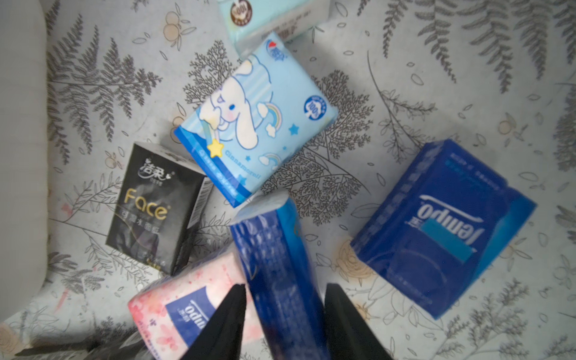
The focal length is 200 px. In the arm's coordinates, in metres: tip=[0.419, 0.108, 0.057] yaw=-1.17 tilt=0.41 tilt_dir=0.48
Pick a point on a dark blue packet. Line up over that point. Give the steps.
Dark blue packet: pixel (274, 249)
Where the gripper would land: (286, 295)
Error right in the picture ≈ -0.004 m
Error up in the picture ≈ 0.026 m
Picture right, in the arm's axes = (cos(yaw), sin(yaw)) = (cos(-1.17), sin(-1.17)) = (0.390, -0.921)
Picture up, in the arm's axes = (-sin(yaw), cos(yaw)) = (0.921, 0.390)
Move = error right · picture right + error up · picture up = -0.004 · (0.390, -0.921) + 0.026 · (0.921, 0.390) = (0.022, 0.014) m
New position = tip + move = (0.419, 0.108) + (0.022, 0.014) = (0.441, 0.122) m
Distance to move = √(0.022² + 0.014²) = 0.026 m
Lined up to begin with (within 0.02 m)? 0.026 ≥ 0.02, so no
